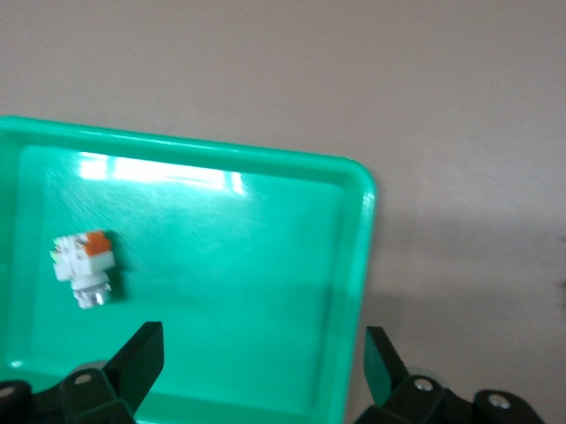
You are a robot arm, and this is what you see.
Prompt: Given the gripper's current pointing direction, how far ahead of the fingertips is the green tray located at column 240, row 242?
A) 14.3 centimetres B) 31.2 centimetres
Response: A

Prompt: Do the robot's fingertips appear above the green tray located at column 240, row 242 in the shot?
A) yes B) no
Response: B

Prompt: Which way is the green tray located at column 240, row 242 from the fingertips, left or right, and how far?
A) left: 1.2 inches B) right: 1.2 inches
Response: A

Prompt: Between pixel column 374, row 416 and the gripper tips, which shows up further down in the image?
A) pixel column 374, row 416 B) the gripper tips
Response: A

